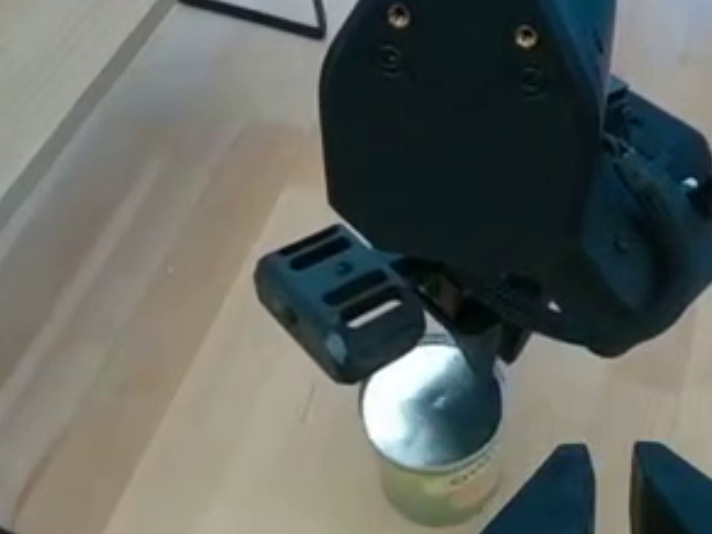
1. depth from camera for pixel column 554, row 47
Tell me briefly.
15.2 centimeters, roughly.
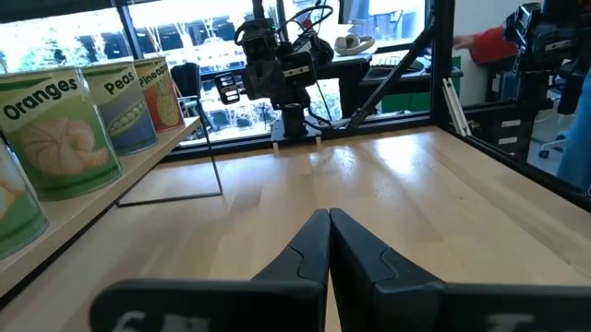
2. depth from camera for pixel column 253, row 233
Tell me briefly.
42.1 centimeters, roughly.
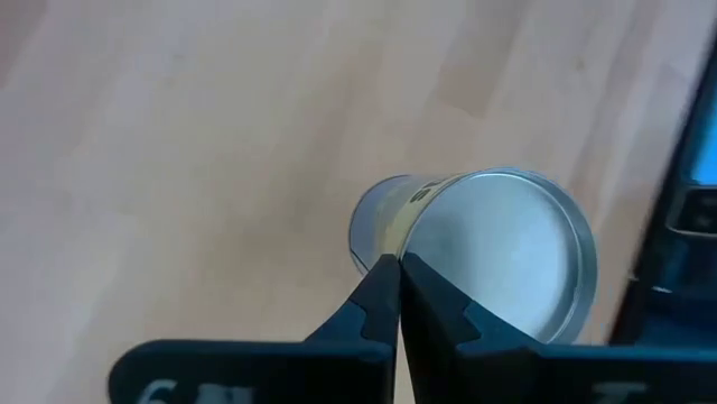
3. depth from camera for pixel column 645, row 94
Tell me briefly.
32.4 centimeters, roughly.
